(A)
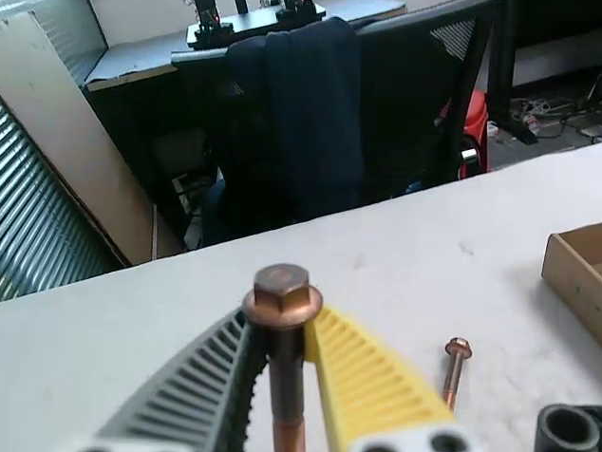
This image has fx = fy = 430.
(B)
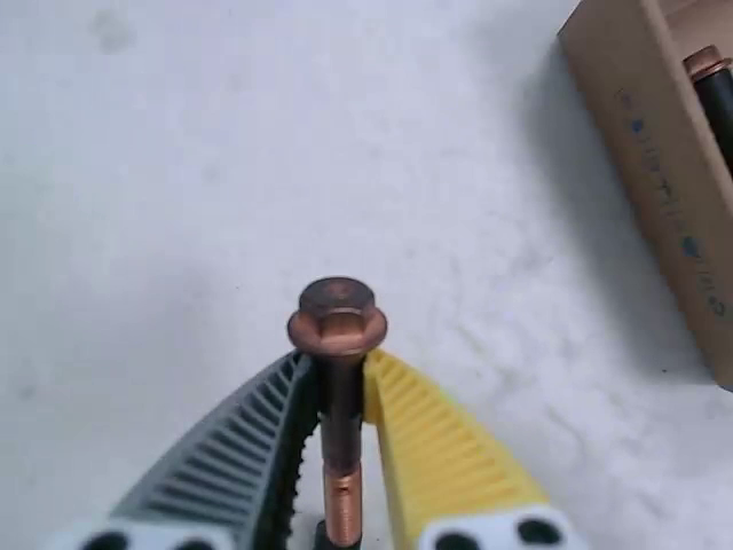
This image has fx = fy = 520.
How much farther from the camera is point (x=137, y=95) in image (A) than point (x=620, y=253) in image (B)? 194.3 cm.
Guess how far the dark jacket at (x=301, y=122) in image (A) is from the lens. Around 59.3 cm.
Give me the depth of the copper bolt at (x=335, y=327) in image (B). Around 11.2 cm.
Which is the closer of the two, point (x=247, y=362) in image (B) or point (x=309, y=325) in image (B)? Point (x=309, y=325) in image (B).
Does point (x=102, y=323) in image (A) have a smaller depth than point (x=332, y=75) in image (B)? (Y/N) N.
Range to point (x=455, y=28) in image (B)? Around 21.6 cm.
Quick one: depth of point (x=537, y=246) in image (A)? Around 45.3 cm.
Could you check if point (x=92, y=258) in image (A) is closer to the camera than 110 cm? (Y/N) N.
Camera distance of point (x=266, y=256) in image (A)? Around 54.9 cm.
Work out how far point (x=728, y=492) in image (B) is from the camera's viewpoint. Around 20.3 cm.
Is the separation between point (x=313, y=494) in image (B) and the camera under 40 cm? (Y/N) Y.
